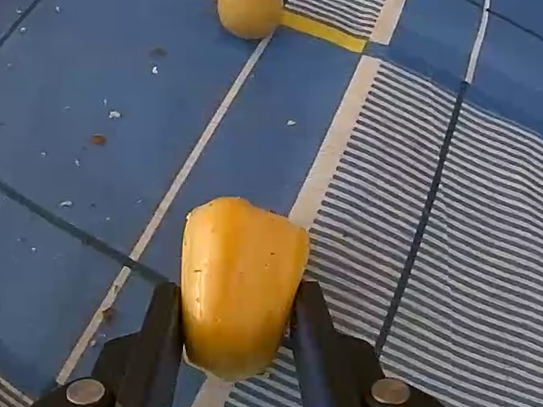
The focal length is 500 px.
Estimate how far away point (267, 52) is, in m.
0.179
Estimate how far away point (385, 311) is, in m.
0.138
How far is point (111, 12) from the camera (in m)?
0.187
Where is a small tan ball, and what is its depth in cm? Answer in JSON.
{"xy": [248, 1], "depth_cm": 17.0}
